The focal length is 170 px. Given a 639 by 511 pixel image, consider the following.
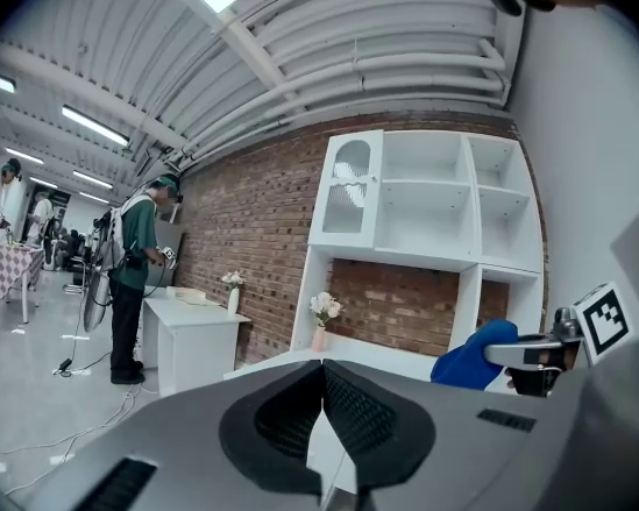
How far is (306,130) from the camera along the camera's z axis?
1503 millimetres

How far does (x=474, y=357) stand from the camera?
0.575 feet

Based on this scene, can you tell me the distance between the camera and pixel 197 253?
1.779 meters

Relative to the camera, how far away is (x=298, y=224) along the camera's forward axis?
4.140 feet

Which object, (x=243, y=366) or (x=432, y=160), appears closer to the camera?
(x=432, y=160)

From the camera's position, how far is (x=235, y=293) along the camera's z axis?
126.8cm

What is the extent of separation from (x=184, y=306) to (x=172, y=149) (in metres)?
2.639

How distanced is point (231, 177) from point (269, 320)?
5.360ft

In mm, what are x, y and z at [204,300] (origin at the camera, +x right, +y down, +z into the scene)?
(-1060, 400, 1419)

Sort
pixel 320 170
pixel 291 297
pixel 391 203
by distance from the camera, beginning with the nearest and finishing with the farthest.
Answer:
pixel 391 203, pixel 291 297, pixel 320 170

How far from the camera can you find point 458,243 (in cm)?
73.5

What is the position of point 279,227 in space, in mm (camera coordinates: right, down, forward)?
(-300, -215, 1327)

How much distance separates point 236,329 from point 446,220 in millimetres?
1462

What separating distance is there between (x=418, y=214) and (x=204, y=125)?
111.09 inches

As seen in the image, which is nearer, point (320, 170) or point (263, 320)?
point (263, 320)

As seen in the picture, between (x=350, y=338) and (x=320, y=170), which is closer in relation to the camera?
(x=350, y=338)

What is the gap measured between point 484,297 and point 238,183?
7.282 feet

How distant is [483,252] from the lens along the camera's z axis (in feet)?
2.230

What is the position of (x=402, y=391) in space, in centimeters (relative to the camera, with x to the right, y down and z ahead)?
(3.7, 6.0, 6.1)

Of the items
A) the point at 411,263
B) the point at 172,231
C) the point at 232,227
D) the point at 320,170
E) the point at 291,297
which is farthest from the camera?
the point at 172,231

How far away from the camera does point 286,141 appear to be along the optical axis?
1572 mm

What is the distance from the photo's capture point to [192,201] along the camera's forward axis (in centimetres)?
213.8

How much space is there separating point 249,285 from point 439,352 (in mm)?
1340
